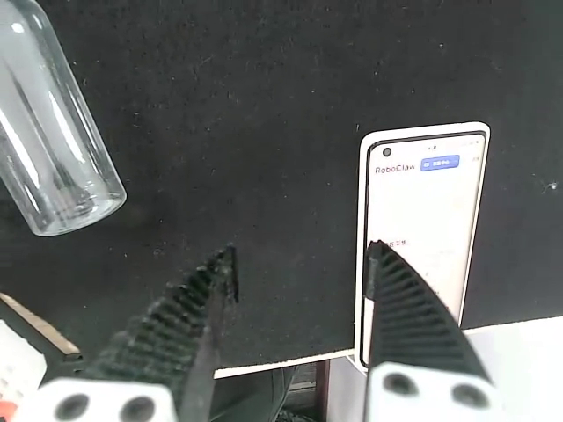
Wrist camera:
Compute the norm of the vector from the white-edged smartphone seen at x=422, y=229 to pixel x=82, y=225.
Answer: 0.181 metres
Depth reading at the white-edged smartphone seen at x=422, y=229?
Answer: 0.237 metres
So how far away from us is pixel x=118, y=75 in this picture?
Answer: 0.181 metres
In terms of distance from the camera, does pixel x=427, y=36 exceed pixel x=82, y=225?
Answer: Yep
